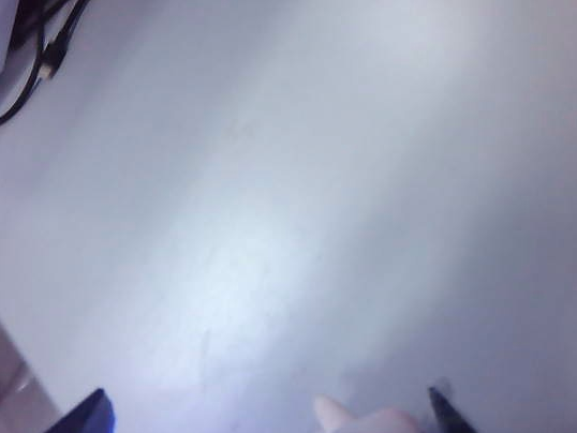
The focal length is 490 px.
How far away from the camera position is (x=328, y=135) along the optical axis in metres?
0.200

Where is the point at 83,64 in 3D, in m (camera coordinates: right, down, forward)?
(-0.131, -0.097, 0.317)

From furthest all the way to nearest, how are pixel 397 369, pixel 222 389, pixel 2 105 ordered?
pixel 2 105 > pixel 222 389 > pixel 397 369

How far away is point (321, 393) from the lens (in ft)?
0.562

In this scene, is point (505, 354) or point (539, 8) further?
point (539, 8)

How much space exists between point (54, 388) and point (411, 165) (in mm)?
197

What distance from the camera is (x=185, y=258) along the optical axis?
22.2 centimetres

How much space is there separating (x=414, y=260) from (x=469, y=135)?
4.8cm

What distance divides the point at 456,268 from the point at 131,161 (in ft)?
0.587

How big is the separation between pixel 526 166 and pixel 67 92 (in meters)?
0.278

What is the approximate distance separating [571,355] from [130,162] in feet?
0.715

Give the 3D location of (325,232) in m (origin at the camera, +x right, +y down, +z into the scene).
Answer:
(0.014, 0.006, 0.188)

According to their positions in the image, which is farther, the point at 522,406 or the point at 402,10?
the point at 402,10

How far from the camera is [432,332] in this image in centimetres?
15.7

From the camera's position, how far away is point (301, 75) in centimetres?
21.7

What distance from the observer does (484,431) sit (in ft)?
0.466

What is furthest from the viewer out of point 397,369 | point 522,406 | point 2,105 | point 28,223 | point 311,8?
point 2,105

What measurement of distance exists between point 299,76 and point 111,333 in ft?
0.481

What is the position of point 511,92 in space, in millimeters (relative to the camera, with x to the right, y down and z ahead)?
(77, -43, 165)

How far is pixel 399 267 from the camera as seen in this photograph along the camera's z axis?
0.169 m

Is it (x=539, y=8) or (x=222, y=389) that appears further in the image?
(x=222, y=389)

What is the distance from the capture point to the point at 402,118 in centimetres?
18.4

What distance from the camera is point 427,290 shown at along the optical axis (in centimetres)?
16.2
